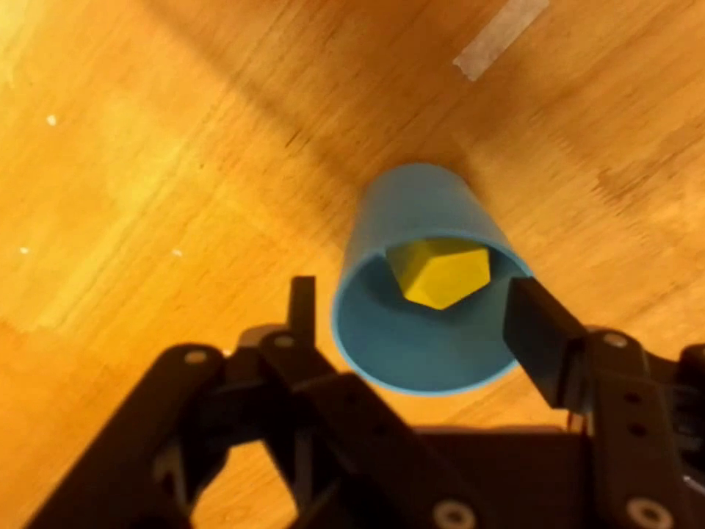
Where in the image can you see the blue cup?

(420,203)

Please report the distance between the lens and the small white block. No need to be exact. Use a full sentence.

I can't spot any small white block.

